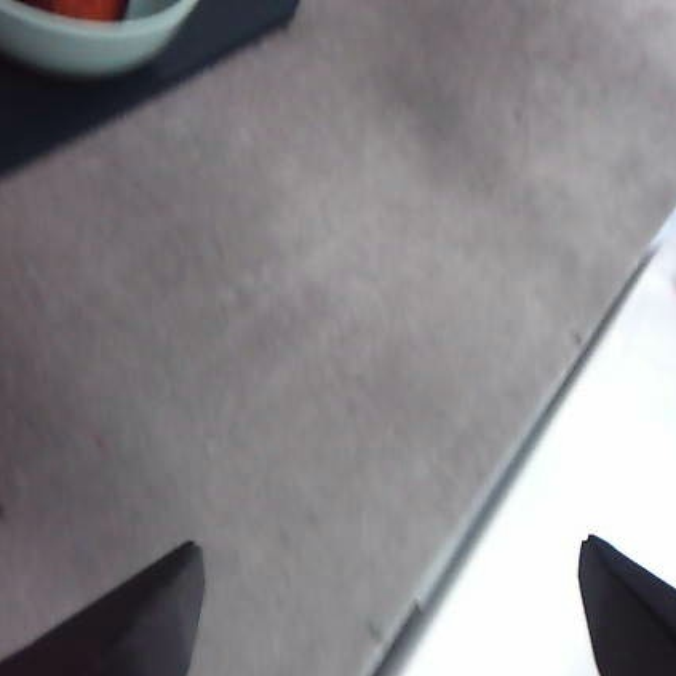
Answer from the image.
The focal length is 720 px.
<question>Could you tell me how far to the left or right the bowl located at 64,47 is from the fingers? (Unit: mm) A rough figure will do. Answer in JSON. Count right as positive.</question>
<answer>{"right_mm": -133}</answer>
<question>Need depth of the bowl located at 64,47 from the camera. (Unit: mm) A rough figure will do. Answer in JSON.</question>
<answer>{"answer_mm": 294}</answer>
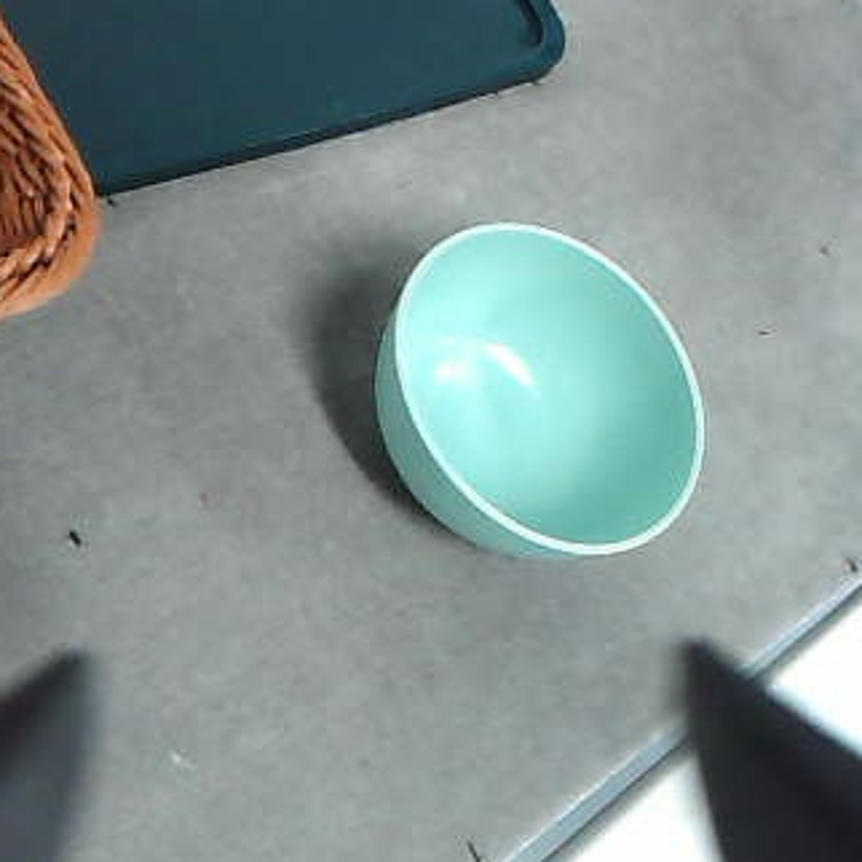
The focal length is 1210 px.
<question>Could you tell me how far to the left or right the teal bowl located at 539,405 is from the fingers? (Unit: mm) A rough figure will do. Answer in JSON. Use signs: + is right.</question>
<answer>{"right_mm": 57}</answer>
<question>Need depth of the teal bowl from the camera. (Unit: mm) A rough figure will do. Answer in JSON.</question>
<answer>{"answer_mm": 466}</answer>
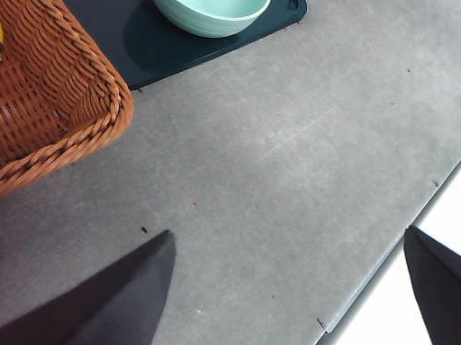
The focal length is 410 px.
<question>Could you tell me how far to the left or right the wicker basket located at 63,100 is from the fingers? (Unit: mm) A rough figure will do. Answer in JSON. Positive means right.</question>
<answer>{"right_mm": -168}</answer>
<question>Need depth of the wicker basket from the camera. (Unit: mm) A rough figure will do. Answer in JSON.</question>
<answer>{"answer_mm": 301}</answer>
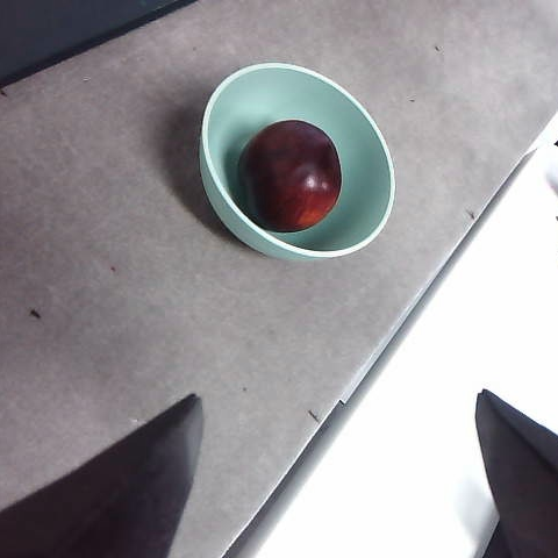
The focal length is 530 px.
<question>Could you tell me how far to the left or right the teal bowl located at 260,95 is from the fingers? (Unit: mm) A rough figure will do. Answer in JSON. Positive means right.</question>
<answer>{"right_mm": -51}</answer>
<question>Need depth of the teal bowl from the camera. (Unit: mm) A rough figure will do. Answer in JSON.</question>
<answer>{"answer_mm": 329}</answer>
